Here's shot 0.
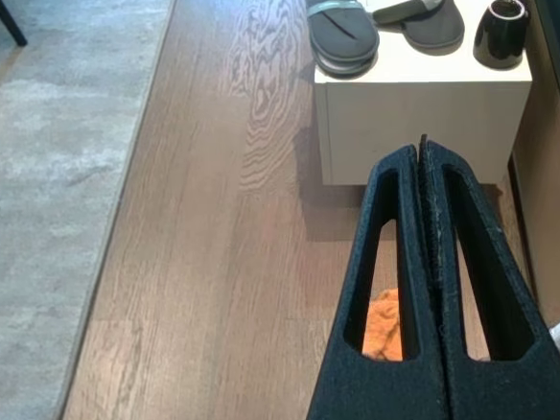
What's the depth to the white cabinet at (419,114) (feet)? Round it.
4

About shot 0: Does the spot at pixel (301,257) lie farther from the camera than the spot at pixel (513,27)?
yes

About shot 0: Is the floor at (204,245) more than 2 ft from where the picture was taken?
yes

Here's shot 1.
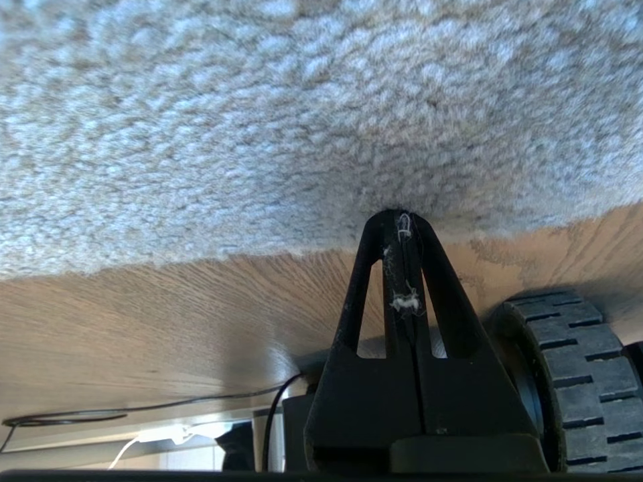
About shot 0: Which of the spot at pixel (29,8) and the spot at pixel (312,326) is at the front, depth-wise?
spot at pixel (312,326)

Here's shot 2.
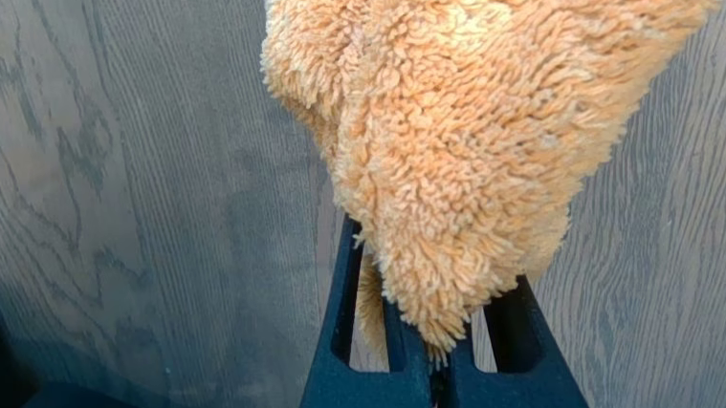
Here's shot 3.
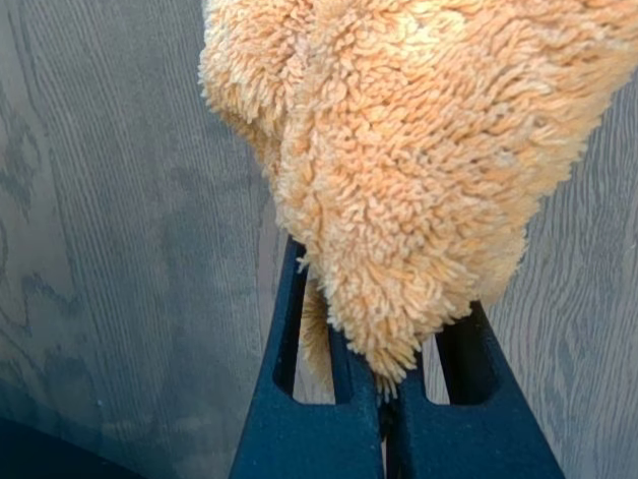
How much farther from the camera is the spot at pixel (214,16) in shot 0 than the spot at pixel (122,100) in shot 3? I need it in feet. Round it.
5

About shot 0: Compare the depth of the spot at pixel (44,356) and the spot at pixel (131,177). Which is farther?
spot at pixel (131,177)

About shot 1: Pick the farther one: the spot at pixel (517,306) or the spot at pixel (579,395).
spot at pixel (517,306)

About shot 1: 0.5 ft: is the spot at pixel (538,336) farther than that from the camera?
yes

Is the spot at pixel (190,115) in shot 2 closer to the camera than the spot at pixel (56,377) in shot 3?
yes

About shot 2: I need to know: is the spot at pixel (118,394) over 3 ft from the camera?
no

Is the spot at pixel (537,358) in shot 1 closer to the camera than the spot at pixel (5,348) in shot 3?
yes

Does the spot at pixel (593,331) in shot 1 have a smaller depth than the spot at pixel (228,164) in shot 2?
yes

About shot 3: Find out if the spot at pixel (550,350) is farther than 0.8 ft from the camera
yes

